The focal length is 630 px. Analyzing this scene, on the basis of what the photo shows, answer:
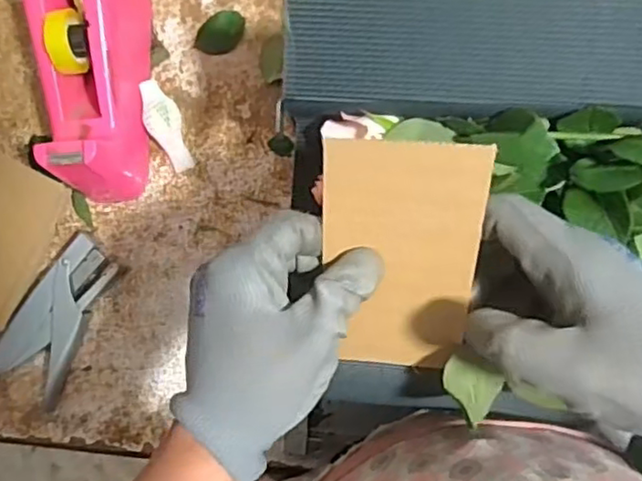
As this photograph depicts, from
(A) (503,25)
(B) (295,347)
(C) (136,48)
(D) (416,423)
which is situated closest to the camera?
(B) (295,347)

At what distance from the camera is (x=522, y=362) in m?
0.278

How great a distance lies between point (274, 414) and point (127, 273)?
12.04 inches

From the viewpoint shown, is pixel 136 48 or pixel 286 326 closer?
pixel 286 326

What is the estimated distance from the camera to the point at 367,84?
38.1cm

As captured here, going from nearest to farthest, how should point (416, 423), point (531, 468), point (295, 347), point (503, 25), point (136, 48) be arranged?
point (295, 347), point (531, 468), point (503, 25), point (416, 423), point (136, 48)

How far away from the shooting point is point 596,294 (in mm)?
276

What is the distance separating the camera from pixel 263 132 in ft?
1.826

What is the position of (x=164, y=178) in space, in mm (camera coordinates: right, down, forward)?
(-140, -56, 560)

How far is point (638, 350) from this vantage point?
0.857ft

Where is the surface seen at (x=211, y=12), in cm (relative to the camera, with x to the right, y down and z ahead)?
(-9.9, -20.6, 56.7)

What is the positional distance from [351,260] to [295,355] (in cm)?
5.8

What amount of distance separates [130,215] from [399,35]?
0.988 feet

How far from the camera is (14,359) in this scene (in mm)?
537

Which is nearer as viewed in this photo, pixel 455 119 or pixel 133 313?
pixel 455 119

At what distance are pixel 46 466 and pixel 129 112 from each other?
841mm

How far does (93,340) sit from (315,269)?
0.295 metres

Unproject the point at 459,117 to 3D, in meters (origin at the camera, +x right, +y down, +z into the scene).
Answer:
(0.084, -0.075, 0.393)

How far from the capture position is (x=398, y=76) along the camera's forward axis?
0.379 metres

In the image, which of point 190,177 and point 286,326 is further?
point 190,177

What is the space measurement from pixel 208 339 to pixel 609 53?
10.64 inches

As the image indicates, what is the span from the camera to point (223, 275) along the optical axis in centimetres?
30.3

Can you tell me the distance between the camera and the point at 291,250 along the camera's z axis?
31.9cm
